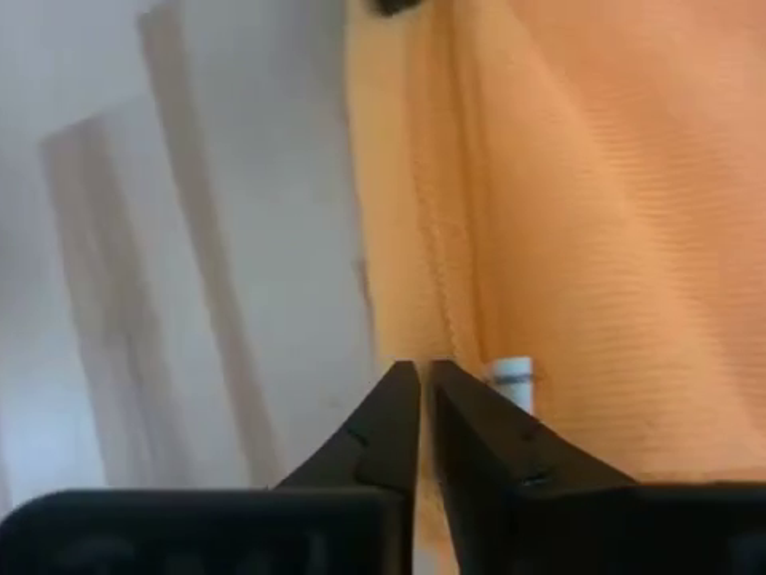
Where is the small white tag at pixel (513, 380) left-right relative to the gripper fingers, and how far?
Right: 2.0 cm.
